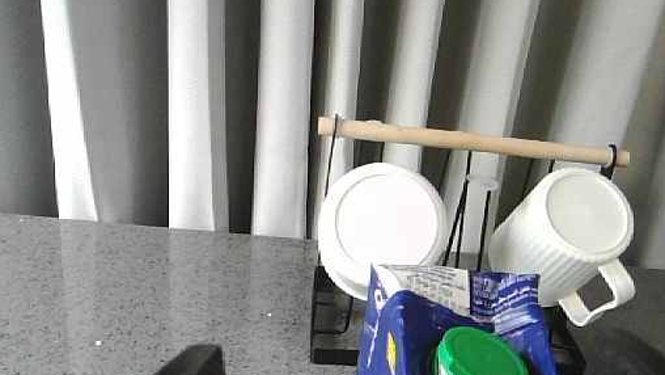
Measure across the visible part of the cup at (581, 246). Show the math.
Actual size ≈ 9.6 cm
Edge pixels: (521, 203), (632, 284)
Apparent size = √((632 - 521)² + (284 - 203)²) = 137 px
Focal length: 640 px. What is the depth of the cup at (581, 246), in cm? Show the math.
Distance from the camera = focal length × actual size / apparent size = 640 × 9.6 / 137 = 44.8 cm
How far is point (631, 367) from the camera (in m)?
0.10
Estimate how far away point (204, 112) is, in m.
0.63
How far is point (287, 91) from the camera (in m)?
0.62
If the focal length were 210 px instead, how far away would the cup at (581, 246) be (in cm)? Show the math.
Distance from the camera = focal length × actual size / apparent size = 210 × 9.6 / 137 = 14.7 cm
